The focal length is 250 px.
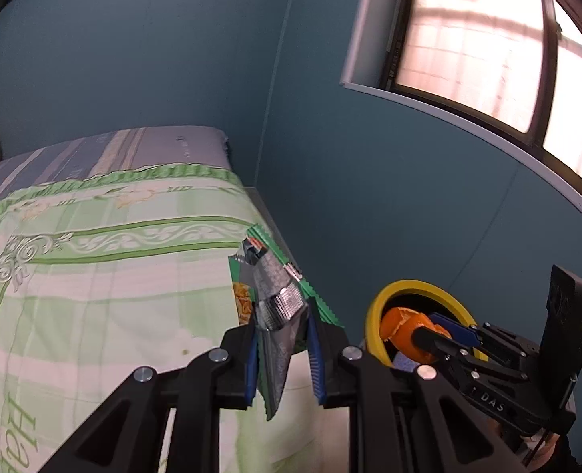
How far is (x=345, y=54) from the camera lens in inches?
28.40

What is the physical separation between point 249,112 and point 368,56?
93.7 centimetres

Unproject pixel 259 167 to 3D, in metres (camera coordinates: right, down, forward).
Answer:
(-0.217, -0.488, 1.688)

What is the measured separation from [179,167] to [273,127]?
819 millimetres

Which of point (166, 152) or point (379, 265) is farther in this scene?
point (166, 152)

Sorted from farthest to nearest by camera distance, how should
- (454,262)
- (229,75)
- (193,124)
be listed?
(193,124) → (229,75) → (454,262)

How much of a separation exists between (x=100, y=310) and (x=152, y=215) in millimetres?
247

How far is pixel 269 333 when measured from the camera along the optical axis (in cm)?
8.9

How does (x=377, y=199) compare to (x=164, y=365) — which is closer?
(x=164, y=365)

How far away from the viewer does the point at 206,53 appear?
3.622 feet

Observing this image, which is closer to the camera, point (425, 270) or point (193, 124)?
point (425, 270)

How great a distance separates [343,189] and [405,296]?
49.1 centimetres

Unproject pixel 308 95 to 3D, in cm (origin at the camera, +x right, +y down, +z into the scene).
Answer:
(8.2, -64.6, 99.9)

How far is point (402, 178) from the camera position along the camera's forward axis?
0.592m

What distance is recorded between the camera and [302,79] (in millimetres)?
1034

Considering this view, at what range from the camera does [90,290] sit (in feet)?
1.011

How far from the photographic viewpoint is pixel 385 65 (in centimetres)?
74.2

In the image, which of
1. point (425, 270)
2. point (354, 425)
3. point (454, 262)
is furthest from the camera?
point (425, 270)

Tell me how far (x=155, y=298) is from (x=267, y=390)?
0.313 meters

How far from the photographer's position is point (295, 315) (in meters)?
0.088

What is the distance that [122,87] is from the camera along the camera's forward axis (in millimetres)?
1014

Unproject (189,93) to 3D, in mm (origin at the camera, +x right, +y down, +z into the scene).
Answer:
(-607, -881, 1227)

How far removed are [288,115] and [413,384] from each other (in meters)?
1.336
